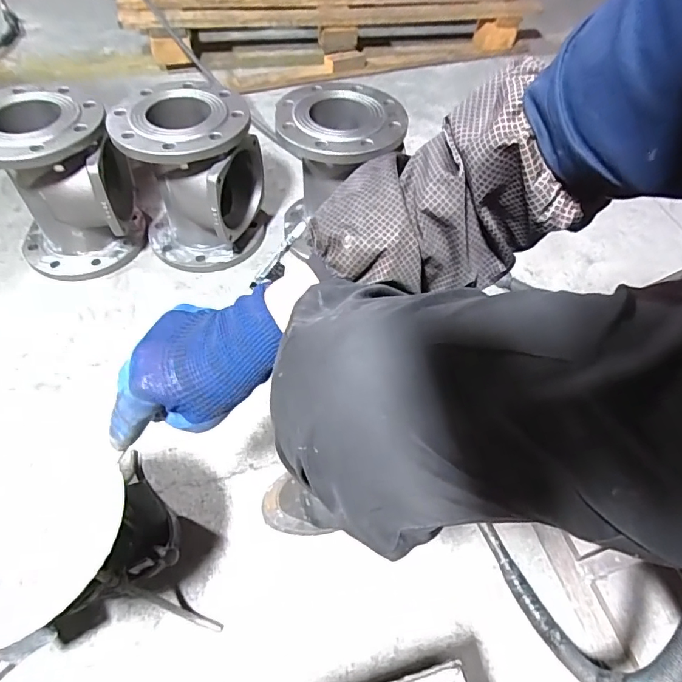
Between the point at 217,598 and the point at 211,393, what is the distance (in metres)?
0.35

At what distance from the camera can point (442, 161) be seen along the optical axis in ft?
1.01

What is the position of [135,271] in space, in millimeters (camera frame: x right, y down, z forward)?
(-371, -126, 859)

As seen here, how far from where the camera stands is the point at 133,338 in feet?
2.53

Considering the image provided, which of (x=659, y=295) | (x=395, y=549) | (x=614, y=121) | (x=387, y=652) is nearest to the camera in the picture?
(x=614, y=121)

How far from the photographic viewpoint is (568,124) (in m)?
0.23

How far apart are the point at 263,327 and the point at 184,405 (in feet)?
0.25

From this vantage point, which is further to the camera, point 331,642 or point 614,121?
point 331,642

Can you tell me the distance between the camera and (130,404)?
333 millimetres

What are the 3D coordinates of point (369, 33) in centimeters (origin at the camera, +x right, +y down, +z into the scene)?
(8.9, -96.4, 145.5)

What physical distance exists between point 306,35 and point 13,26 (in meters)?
0.83

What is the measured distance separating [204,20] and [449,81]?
698mm

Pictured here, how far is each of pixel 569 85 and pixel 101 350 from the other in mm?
732

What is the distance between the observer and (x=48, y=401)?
2.309ft

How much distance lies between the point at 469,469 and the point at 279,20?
1403mm

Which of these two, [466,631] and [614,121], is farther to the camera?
[466,631]

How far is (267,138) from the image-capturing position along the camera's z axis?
3.811 feet

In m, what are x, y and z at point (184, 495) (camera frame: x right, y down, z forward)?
(-0.203, 0.200, 0.628)

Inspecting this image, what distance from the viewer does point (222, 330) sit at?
33.0cm

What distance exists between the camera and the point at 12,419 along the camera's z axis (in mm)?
690

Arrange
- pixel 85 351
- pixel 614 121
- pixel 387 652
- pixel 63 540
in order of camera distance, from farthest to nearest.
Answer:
1. pixel 85 351
2. pixel 387 652
3. pixel 63 540
4. pixel 614 121

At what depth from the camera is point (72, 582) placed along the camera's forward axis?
352mm

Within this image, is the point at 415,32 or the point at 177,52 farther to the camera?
the point at 415,32
